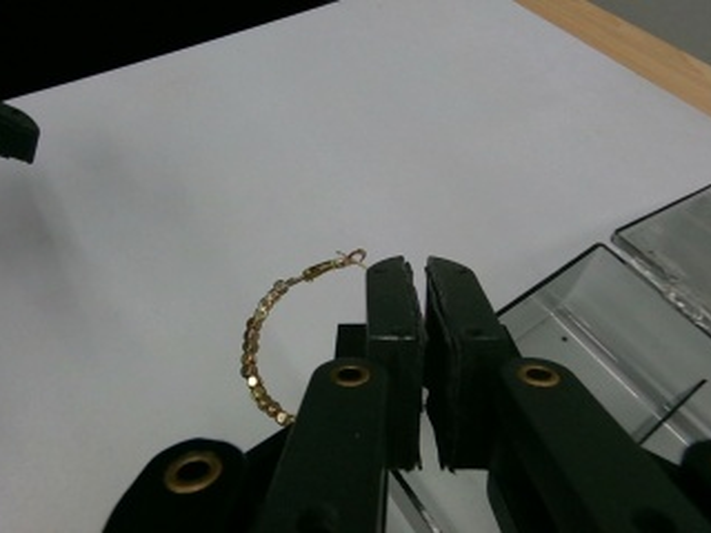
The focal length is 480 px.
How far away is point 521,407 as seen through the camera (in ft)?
0.202

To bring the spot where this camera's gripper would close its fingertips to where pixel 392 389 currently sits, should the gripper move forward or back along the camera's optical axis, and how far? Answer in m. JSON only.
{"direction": "back", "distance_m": 0.037}

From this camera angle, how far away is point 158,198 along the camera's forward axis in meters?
0.267

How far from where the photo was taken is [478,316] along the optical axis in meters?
0.078

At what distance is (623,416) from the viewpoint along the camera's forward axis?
19.2 cm

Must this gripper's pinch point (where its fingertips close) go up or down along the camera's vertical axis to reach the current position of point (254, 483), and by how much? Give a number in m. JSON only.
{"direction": "down", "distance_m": 0.020}

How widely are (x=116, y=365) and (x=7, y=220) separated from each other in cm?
11.5

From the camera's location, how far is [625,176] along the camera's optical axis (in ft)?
0.904

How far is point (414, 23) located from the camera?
0.379 m

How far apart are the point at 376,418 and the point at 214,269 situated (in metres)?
0.192

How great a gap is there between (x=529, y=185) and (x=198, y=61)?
0.245 meters

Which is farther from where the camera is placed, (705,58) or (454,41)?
(705,58)

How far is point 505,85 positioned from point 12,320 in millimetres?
317

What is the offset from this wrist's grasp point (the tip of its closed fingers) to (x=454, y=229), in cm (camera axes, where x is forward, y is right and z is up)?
(14.0, 3.9, 2.6)

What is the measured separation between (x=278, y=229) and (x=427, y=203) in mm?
82

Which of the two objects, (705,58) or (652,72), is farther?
(705,58)

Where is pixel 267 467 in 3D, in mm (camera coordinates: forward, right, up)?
(63, -11, -26)

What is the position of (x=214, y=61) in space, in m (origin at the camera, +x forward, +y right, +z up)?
(0.346, -0.100, 0.146)

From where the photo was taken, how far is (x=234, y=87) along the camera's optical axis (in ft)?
1.073

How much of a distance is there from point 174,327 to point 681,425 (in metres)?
0.217

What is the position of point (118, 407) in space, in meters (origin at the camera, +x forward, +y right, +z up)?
(0.198, -0.095, -0.057)

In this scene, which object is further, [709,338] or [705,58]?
[705,58]

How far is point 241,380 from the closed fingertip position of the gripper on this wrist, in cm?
11.8

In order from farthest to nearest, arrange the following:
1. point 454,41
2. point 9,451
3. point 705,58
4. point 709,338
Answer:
1. point 705,58
2. point 454,41
3. point 9,451
4. point 709,338

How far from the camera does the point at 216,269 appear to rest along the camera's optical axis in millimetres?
238

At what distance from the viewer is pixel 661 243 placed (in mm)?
204

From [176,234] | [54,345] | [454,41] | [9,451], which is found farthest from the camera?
[454,41]
